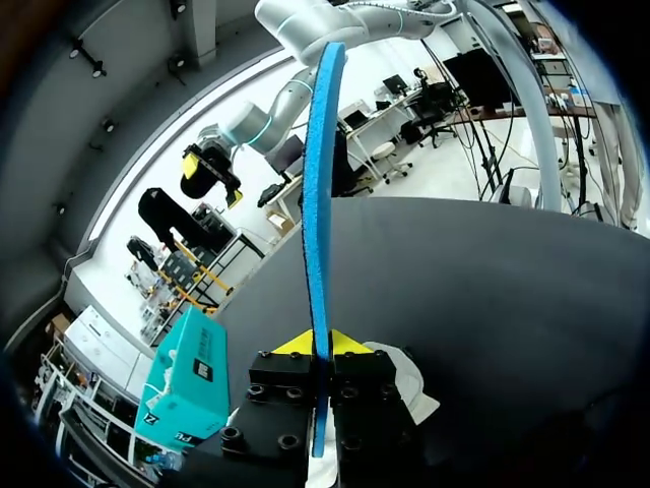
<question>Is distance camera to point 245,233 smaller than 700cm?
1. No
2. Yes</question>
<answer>2</answer>
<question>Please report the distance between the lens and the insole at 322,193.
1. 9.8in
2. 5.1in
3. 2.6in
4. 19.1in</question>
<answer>3</answer>
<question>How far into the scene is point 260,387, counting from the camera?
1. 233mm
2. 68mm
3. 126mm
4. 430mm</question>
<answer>2</answer>
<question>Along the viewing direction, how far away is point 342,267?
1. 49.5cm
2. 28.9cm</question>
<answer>1</answer>
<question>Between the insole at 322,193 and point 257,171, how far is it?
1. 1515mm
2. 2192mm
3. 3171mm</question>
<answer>3</answer>
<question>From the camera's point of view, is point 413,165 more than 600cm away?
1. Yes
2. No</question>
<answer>2</answer>
